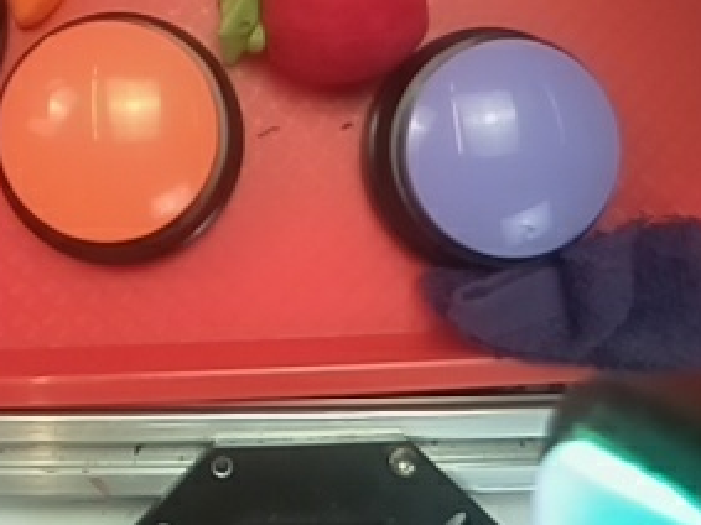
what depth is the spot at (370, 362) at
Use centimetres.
29.1 centimetres or so.
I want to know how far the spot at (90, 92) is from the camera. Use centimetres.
It's about 25.2 centimetres away.
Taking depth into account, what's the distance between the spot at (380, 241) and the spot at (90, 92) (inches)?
~4.5 inches
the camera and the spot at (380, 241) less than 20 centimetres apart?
no
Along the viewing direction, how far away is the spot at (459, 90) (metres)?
About 0.268 metres from the camera.
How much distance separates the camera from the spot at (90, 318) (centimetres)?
Roughly 28.5 centimetres from the viewpoint.
